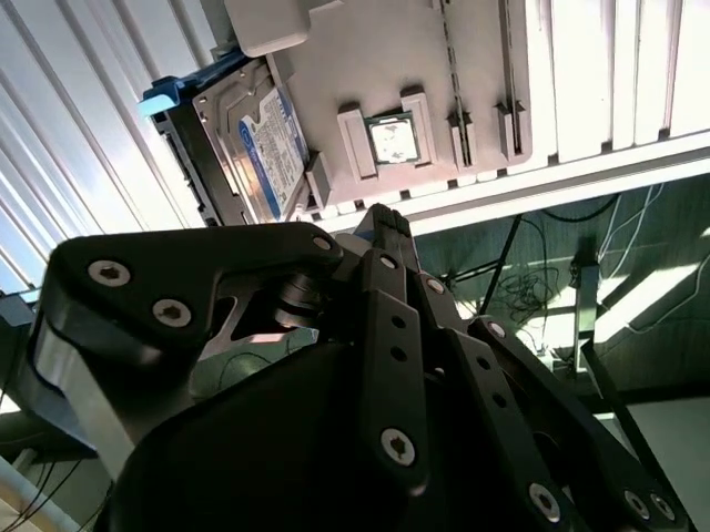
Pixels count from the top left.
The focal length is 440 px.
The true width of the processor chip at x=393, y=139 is 3.3 centimeters.
